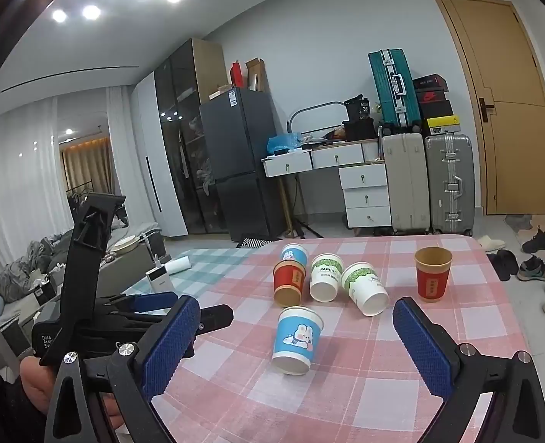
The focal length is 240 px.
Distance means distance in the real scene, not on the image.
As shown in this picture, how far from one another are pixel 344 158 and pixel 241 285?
1.38 metres

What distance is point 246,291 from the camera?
0.56 metres

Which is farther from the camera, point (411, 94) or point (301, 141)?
point (301, 141)

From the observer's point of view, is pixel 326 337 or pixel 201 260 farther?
pixel 201 260

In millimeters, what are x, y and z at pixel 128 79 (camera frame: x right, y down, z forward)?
(-2178, -2102, 2529)

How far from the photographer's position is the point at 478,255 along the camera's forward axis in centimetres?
40.7

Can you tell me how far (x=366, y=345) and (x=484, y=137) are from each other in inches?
87.60

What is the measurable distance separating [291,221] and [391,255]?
1.75 m

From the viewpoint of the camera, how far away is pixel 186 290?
0.83 m

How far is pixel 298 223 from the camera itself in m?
2.41

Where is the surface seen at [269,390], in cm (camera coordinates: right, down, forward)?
(-1.0, 23.6, 27.0)

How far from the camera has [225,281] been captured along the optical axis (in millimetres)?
641

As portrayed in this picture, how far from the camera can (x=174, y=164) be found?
272.0 cm

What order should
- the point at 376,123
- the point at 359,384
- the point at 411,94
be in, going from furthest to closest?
1. the point at 376,123
2. the point at 411,94
3. the point at 359,384

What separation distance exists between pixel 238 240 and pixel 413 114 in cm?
199.2

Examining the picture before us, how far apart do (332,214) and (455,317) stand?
2.12 metres

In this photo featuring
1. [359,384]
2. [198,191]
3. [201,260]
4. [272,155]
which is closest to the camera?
[359,384]

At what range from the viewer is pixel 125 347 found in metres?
0.07

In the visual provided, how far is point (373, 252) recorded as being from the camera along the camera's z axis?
1.935ft

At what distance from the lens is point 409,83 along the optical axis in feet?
4.10

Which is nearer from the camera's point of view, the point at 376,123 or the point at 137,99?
the point at 376,123

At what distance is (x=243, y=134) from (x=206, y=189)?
87.8 cm

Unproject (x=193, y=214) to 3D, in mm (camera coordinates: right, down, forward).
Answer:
(-1005, -97, 2864)
